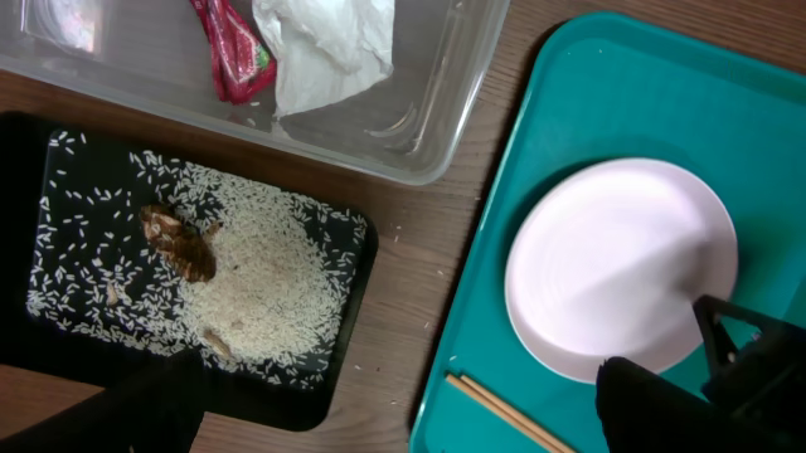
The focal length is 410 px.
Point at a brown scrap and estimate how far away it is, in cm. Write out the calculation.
Position in the image: (183, 247)
Opposite edges: (143, 207), (212, 277)
Apparent size = √((212 − 143)² + (277 − 207)²) = 98 px
Real size ≈ 7.3 cm
Depth = focal length × real size ÷ apparent size = 410 × 7.3 ÷ 98 = 30.5 cm
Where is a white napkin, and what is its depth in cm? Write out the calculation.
Position in the image: (325, 35)
Opposite edges: (276, 58), (391, 58)
Apparent size = 391 − 276 = 115 px
Real size ≈ 7.7 cm
Depth = focal length × real size ÷ apparent size = 410 × 7.7 ÷ 115 = 27.5 cm
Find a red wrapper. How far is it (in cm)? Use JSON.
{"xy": [244, 67], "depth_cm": 27.7}
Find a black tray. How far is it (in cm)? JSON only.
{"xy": [77, 357], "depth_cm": 33.3}
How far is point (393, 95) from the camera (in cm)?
30.6
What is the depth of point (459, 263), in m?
0.34
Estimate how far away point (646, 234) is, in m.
0.33
